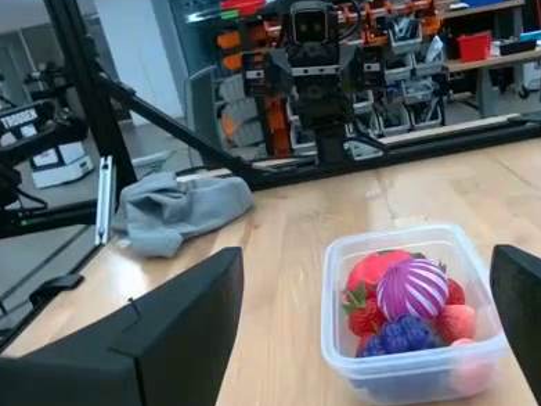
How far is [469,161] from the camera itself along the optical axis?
0.666m

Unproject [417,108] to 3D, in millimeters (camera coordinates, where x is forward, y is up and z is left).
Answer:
(2418, 526, -821)

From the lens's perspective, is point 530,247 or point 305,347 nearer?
point 305,347

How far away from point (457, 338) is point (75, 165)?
476.1 centimetres

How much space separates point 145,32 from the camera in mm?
5073

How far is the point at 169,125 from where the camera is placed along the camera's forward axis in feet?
2.451

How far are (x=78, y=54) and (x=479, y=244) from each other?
638 mm

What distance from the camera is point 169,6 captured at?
4906 millimetres

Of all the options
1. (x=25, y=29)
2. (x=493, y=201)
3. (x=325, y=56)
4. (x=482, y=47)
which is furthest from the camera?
(x=25, y=29)

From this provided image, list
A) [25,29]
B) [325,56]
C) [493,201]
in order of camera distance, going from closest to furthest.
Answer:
[493,201] < [325,56] < [25,29]

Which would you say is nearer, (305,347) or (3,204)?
(305,347)

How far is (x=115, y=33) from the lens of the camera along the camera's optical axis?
512.7cm

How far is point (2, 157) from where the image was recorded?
2.750 feet

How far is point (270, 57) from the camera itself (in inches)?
21.96

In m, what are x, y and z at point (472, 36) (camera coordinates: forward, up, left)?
(2.224, 0.876, -1.063)

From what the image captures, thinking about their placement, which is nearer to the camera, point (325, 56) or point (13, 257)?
point (325, 56)

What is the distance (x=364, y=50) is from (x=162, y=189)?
34.4 cm

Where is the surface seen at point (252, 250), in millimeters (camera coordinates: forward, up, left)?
(564, -58, 21)

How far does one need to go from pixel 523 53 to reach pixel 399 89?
657mm

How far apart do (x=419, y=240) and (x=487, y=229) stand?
113 mm

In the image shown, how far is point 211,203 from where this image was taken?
658 millimetres

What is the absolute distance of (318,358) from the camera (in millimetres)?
354

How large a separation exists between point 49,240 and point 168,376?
3.874m
